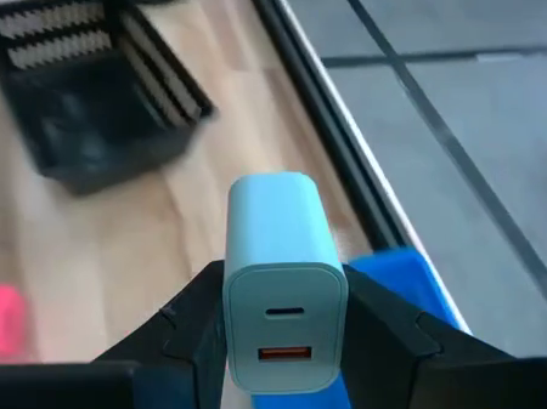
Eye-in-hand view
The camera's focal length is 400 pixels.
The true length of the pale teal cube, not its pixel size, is 0.06 metres.
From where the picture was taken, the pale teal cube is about 0.08 metres away.
